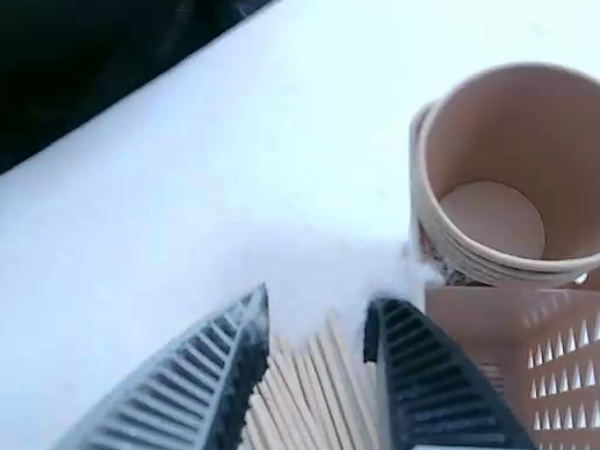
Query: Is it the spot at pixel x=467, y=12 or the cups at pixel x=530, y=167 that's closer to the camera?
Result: cups at pixel x=530, y=167
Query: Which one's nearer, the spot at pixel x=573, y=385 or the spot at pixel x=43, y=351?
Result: spot at pixel x=573, y=385
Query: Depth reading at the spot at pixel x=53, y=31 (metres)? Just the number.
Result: 0.389
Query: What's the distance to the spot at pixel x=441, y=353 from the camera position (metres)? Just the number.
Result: 0.103
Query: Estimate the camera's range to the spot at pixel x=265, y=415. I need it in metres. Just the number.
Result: 0.316
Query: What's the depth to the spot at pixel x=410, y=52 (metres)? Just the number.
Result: 0.357
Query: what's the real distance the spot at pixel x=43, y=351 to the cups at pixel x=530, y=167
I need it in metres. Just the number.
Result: 0.311
